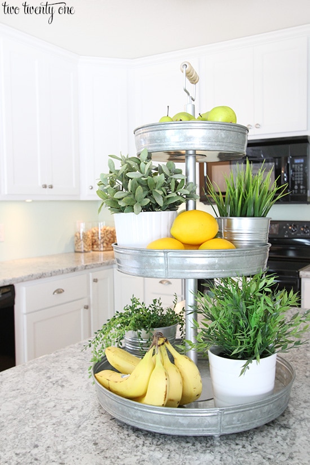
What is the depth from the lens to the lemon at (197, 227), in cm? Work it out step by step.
Edge pixels: (171, 227), (218, 227)
Real size parallel to the image plane ≈ 9.6 cm
Apparent size = 218 - 171 = 47 px
Focal length ≈ 440 px
Distance from the camera = focal length · real size / apparent size = 440 · 9.6 / 47 = 89.9 cm
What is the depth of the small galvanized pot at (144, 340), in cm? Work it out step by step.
Edge pixels: (123, 345), (175, 337)
Real size parallel to the image plane ≈ 12.1 cm
Apparent size = √((175 - 123)² + (345 - 337)²) = 53 px
Distance from the camera = focal length · real size / apparent size = 440 · 12.1 / 53 = 100.5 cm
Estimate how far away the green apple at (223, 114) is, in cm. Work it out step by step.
Edge pixels: (208, 113), (236, 116)
Real size parallel to the image plane ≈ 6.2 cm
Apparent size = √((236 - 208)² + (116 - 113)²) = 28 px
Distance from the camera = focal length · real size / apparent size = 440 · 6.2 / 28 = 97.4 cm
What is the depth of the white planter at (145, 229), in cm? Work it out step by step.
Edge pixels: (113, 218), (176, 215)
Real size parallel to the image plane ≈ 13.2 cm
Apparent size = √((176 - 113)² + (218 - 215)²) = 63 px
Distance from the camera = focal length · real size / apparent size = 440 · 13.2 / 63 = 92.2 cm
